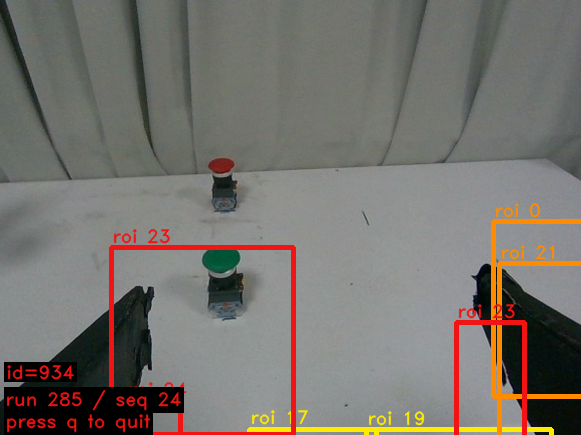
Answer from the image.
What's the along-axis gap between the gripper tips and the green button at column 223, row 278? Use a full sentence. To be level with the green button at column 223, row 278, the gripper must still advance 23.7 cm.
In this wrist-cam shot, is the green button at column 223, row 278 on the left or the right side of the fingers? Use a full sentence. The side of the gripper that the green button at column 223, row 278 is on is the left.
